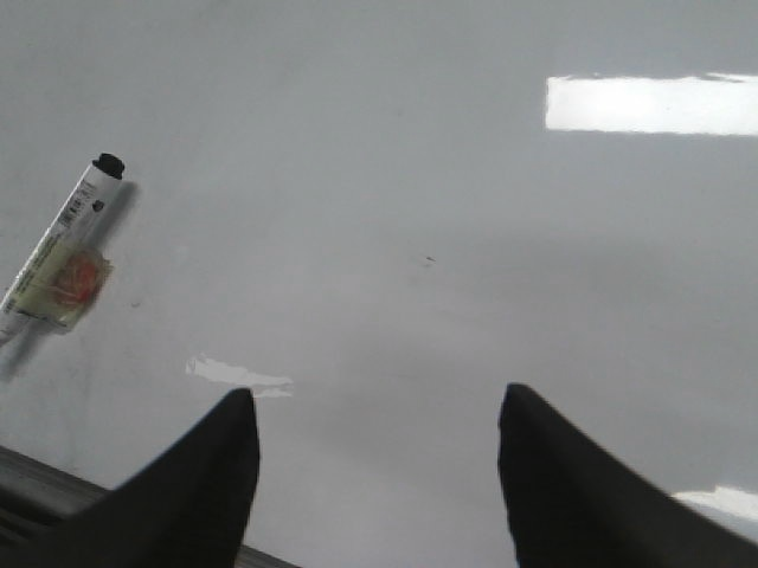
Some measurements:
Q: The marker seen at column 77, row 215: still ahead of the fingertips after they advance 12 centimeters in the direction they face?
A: yes
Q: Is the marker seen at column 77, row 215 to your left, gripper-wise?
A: yes
